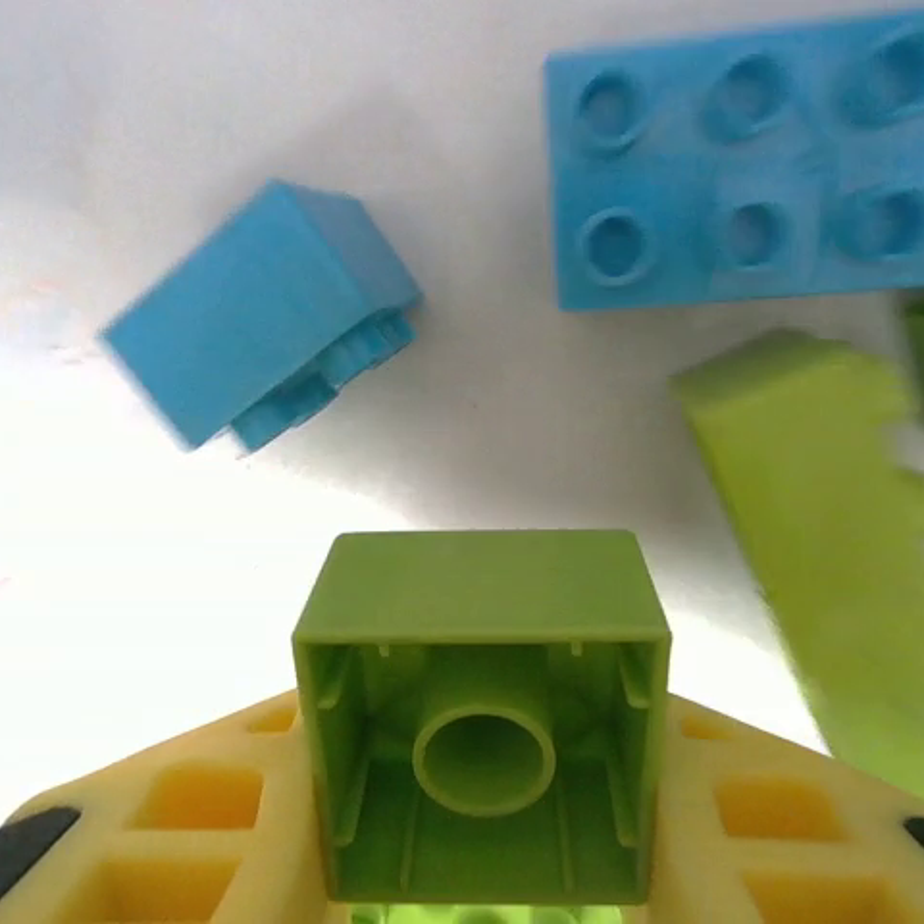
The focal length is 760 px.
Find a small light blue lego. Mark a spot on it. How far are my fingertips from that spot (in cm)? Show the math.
Where the fingertips would meet: at (488, 732), depth ≈ 9.4 cm
Small light blue lego: at (260, 310), depth ≈ 9.5 cm
Forward = object depth - fingertip depth = 9.5 - 9.4 = 0.1 cm
Right of the fingertips ≈ -2.9 cm
Down from the fingertips ≈ -5.3 cm
Distance = √(forward² + right² + down²) = √(0.1² + (-2.9)² + (-5.3)²) = 6.0 cm
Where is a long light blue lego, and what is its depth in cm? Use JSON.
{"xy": [819, 156], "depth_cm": 9.1}
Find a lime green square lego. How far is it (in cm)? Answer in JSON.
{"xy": [482, 657], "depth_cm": 7.5}
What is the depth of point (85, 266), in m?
0.128
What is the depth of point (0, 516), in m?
0.144
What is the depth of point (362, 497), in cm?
13.2
